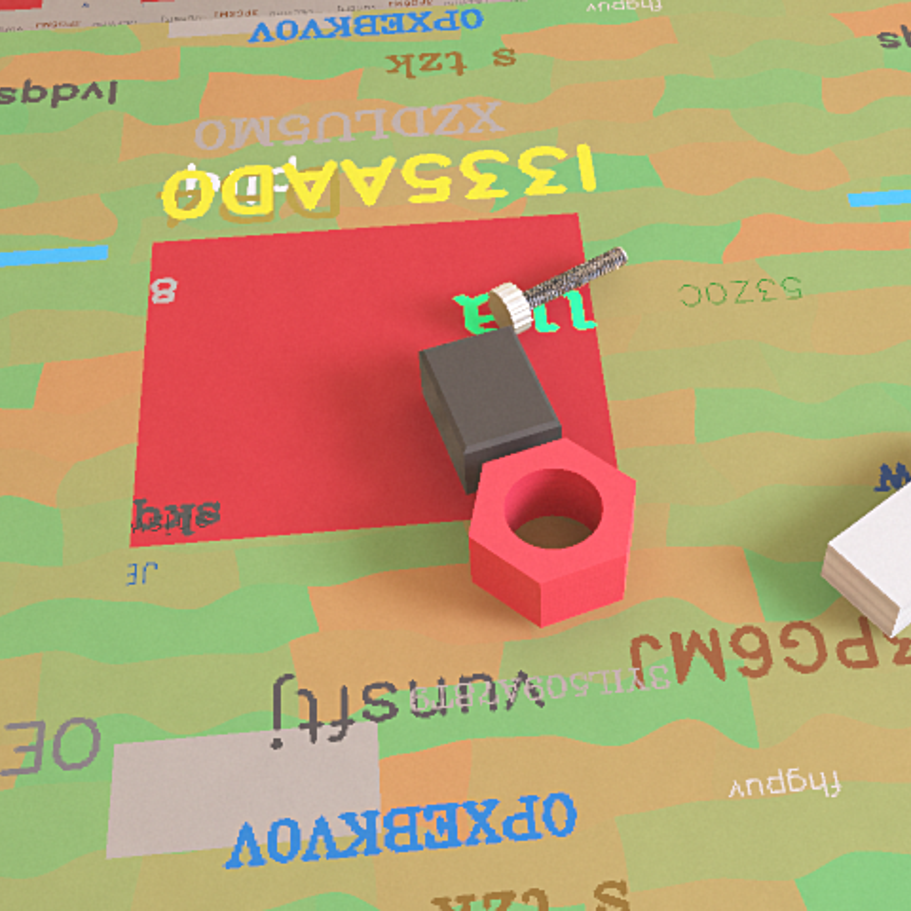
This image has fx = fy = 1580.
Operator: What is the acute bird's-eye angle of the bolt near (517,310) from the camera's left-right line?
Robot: 31°
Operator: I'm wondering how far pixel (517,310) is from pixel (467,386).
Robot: 3.7 centimetres
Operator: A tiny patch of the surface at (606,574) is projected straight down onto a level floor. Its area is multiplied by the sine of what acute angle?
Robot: 0°
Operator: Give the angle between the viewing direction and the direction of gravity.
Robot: 38°
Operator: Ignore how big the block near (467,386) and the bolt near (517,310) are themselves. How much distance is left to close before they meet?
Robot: 0.9 centimetres
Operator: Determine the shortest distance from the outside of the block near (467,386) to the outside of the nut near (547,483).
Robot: 0.5 centimetres
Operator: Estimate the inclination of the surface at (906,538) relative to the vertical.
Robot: 90°
